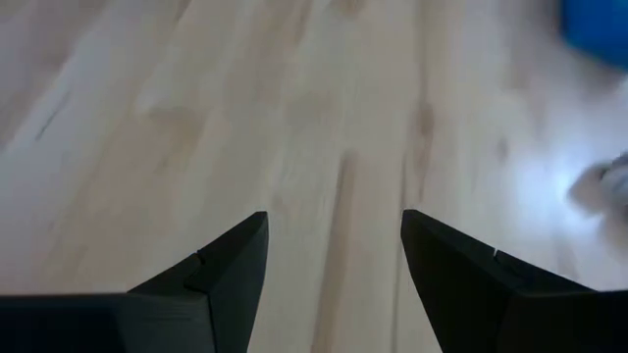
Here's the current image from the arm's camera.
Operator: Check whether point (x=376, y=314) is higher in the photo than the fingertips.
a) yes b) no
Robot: b
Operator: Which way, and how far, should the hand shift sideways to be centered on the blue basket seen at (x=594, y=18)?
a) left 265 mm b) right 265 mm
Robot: b
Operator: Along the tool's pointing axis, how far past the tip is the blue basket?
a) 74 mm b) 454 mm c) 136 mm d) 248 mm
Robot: d
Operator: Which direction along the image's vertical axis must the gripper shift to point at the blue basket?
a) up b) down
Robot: a
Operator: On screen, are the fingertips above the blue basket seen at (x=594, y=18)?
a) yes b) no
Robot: b
